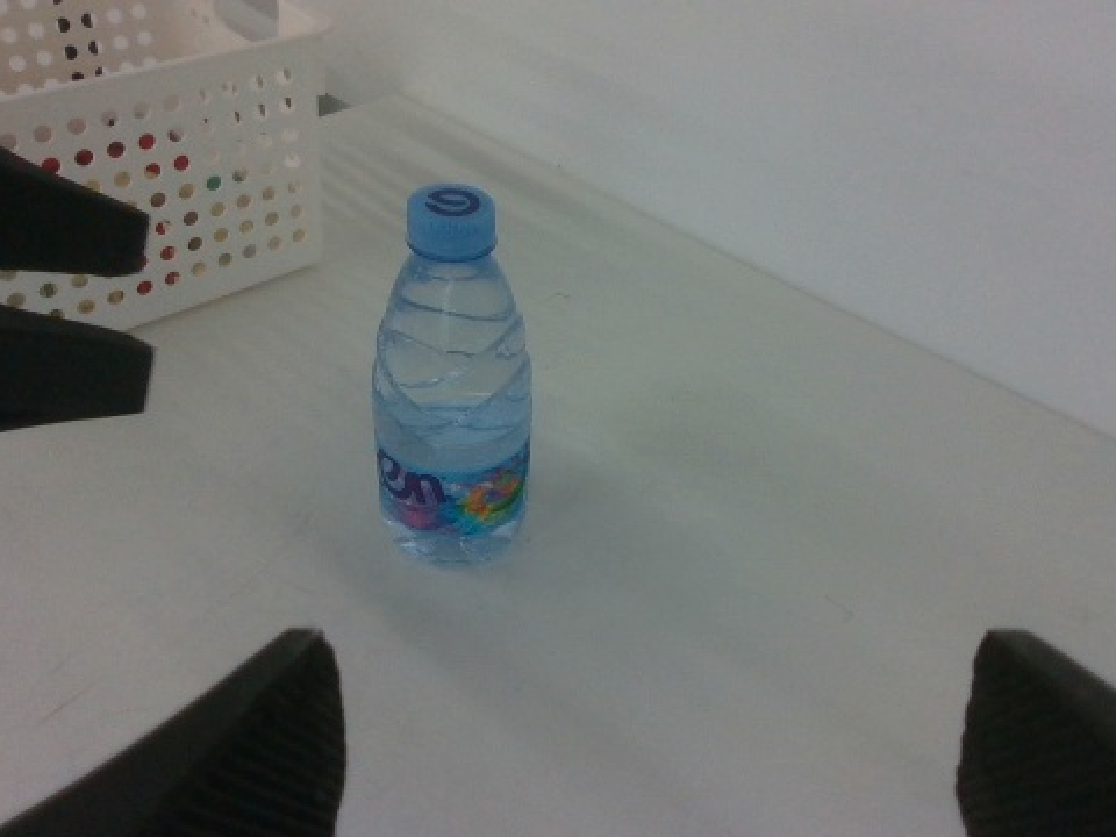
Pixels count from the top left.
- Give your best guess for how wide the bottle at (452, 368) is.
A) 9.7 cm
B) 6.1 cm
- B
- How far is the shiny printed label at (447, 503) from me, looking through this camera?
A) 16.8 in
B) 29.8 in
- A
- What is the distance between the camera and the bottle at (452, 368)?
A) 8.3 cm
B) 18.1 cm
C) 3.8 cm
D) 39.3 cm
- D
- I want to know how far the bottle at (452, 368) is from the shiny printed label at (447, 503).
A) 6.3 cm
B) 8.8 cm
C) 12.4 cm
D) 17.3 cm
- A
